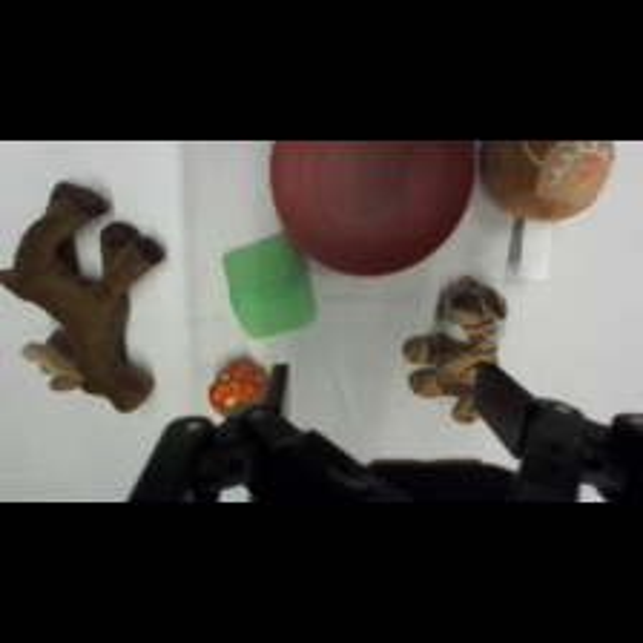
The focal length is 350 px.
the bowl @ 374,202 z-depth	350mm
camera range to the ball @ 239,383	361mm
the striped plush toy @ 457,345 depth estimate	357mm
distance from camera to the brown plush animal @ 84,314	334mm
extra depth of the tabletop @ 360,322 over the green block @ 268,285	54mm
